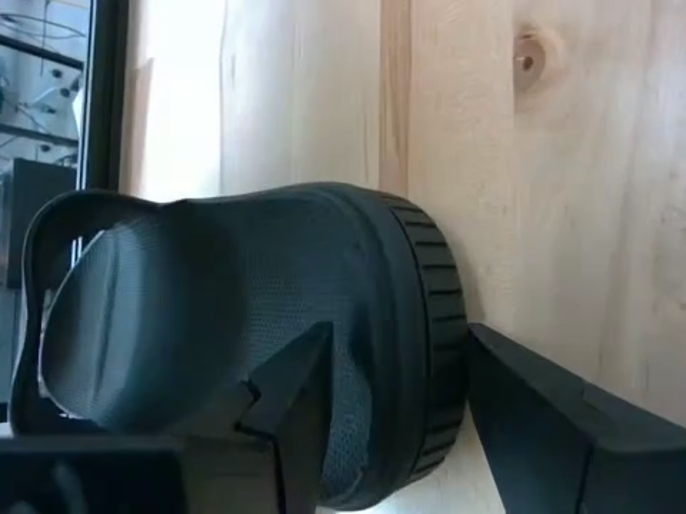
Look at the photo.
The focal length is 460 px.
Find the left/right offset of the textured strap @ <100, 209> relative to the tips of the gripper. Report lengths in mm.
115 left

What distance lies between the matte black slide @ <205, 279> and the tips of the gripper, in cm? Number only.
7.4

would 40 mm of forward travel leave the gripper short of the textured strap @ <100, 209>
Yes.

